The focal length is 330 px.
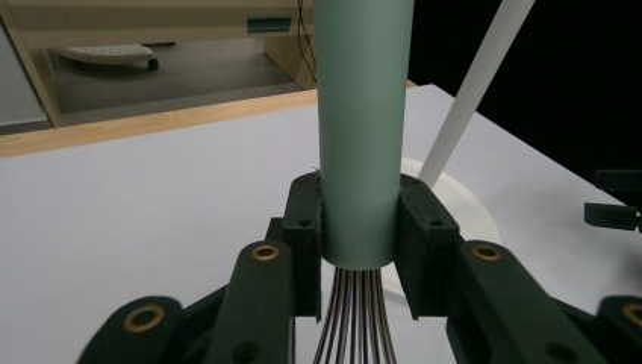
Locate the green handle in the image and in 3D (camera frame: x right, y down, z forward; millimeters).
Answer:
(361, 143), at (10, -10, 83)

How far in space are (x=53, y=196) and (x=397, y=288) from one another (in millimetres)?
339

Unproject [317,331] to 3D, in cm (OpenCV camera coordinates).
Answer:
(-0.3, 11.9, 26.3)

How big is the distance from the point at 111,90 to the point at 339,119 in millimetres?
1911

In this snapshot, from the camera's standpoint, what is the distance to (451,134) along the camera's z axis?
0.289 metres

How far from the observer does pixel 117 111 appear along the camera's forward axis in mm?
1500

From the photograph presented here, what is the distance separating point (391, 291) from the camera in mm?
292

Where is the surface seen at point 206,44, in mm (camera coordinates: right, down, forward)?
(-763, -914, 2178)

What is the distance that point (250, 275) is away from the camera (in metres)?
0.064

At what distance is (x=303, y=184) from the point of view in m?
0.101

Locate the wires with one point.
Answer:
(353, 319)

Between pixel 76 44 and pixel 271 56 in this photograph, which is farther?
pixel 271 56

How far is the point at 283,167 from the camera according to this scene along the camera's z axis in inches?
15.88

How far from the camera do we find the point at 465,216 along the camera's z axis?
0.379m

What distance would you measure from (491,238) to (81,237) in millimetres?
406

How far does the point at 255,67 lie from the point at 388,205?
212.6 centimetres

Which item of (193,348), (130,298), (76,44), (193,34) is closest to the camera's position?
(193,348)

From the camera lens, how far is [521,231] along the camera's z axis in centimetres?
38.9

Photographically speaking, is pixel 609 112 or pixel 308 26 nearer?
pixel 609 112
